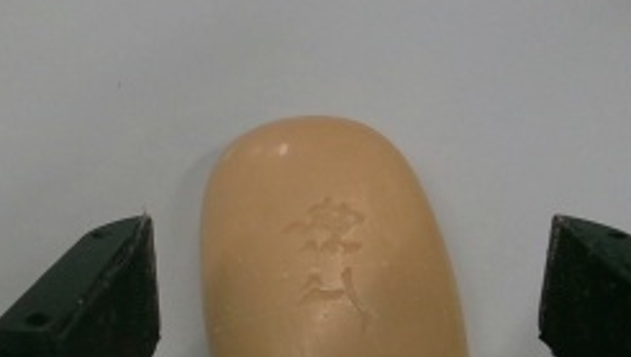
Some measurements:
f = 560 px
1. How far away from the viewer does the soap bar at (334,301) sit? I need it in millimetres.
~117 millimeters
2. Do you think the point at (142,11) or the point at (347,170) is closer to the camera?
The point at (347,170)
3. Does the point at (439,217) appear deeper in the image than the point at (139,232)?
Yes
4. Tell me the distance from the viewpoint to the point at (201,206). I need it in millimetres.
~153 millimeters
